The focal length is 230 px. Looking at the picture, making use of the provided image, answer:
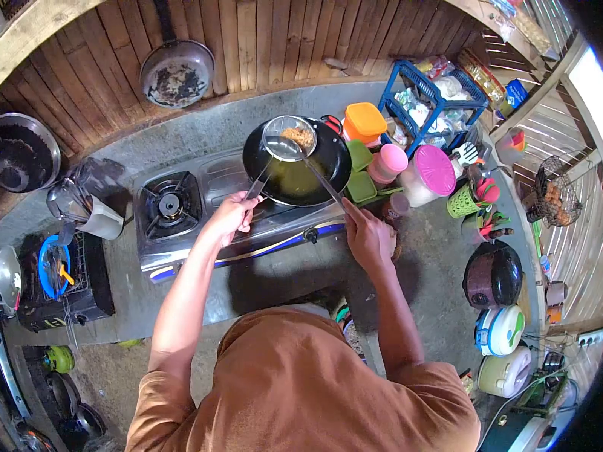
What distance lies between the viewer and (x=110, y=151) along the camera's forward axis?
21.49 inches

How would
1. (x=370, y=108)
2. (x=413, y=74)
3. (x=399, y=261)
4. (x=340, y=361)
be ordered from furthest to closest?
(x=399, y=261) → (x=370, y=108) → (x=413, y=74) → (x=340, y=361)

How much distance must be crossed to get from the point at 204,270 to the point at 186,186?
0.439m

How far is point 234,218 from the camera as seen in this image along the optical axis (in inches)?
15.76

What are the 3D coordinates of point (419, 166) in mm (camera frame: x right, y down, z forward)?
(440, -211, 754)

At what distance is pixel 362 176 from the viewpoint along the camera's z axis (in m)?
0.832

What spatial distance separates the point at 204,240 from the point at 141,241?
438mm

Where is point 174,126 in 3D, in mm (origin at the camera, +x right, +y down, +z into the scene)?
(-400, -317, 607)

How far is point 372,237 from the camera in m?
0.402

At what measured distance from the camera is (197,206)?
683 mm

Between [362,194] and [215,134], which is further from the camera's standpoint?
[362,194]

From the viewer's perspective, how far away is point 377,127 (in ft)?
2.630

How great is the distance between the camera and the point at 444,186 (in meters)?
0.753

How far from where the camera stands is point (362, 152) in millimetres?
831

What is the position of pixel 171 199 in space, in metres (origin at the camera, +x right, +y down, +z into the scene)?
(-0.421, -0.085, 0.669)

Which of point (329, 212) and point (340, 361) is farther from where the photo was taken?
point (329, 212)

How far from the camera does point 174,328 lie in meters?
0.313

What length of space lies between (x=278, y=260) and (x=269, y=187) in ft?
0.821

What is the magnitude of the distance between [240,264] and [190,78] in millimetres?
594

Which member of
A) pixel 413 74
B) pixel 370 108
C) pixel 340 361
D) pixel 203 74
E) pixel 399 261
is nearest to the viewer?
pixel 340 361

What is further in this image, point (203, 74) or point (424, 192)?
point (424, 192)

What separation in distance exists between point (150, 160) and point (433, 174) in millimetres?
1053

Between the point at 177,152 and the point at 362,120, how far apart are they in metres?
0.700
